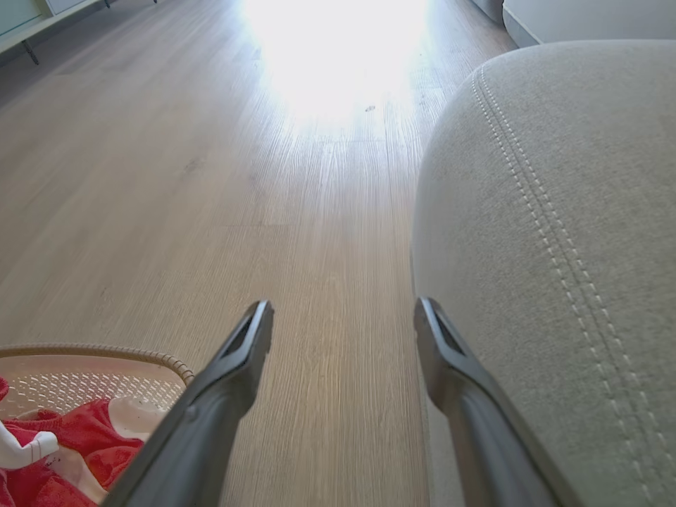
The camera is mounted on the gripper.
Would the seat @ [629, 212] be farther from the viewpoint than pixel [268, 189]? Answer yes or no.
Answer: No
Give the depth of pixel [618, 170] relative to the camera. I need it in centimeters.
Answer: 17.2 centimeters
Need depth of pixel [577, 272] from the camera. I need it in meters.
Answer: 0.151 meters
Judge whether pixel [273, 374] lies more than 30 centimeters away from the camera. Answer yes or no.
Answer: Yes
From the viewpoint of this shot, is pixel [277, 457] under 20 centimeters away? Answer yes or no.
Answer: No
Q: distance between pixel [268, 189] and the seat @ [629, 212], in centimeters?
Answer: 68.7 centimeters
